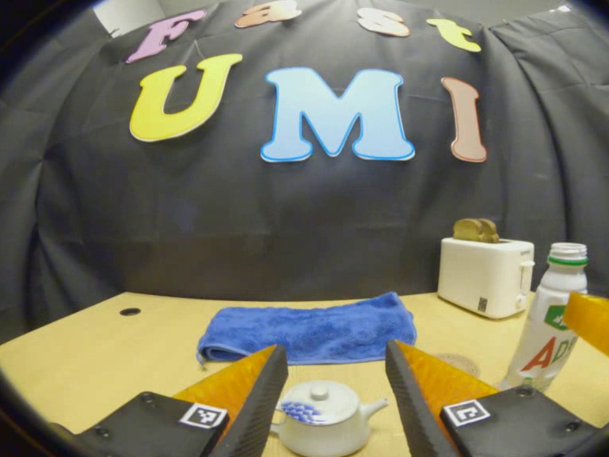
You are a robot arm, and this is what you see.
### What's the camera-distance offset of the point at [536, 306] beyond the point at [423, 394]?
62 millimeters

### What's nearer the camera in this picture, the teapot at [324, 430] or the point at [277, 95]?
the teapot at [324, 430]

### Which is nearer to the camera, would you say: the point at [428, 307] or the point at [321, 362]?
the point at [321, 362]

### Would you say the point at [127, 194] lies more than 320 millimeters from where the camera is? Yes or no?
yes

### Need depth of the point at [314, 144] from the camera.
587 millimeters

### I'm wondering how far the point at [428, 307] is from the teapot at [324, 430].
476 millimeters

